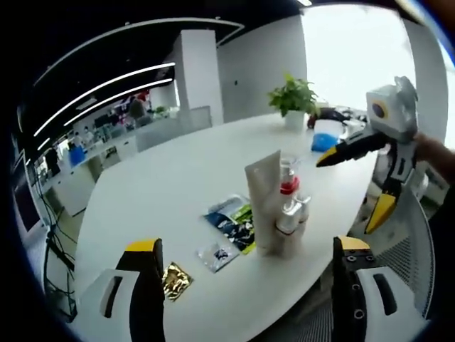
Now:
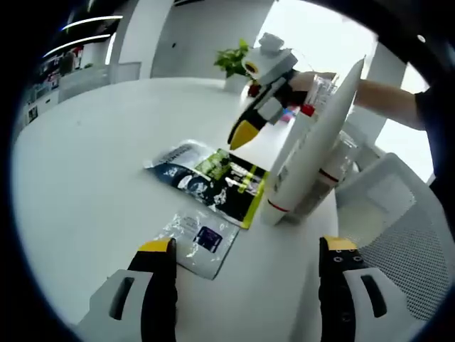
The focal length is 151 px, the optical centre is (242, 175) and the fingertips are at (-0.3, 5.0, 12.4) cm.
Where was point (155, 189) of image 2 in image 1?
[205, 229]
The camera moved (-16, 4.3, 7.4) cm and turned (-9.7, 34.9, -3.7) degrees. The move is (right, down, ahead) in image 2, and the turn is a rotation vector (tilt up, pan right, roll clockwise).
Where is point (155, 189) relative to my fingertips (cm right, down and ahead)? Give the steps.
Same point in image 1: (205, 229)
Lens distortion: too large to triangulate
Depth: about 15.2 cm
Right of the camera: about -10.0 cm
Down from the camera: about 1.7 cm
From the fingertips = (right, down, depth) - fingertips = (-10.0, 1.7, 15.2) - (-0.3, 5.0, 12.4) = (-9.7, -3.3, 2.8) cm
Between the fingers? no
